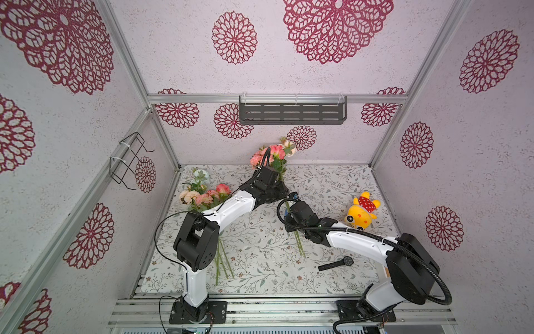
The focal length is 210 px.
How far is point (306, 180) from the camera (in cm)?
117.3
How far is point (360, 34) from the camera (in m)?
0.77
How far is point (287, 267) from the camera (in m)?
0.86
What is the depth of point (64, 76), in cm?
57.5
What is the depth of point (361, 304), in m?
0.68
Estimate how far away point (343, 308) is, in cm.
76.0
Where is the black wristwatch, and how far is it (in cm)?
(348, 260), 87.3 cm
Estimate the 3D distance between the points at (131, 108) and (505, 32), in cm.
128.4
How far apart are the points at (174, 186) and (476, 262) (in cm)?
132.6
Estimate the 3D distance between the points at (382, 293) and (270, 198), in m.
0.45
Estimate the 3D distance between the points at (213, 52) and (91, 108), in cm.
47.3
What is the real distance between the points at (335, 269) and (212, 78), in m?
0.96
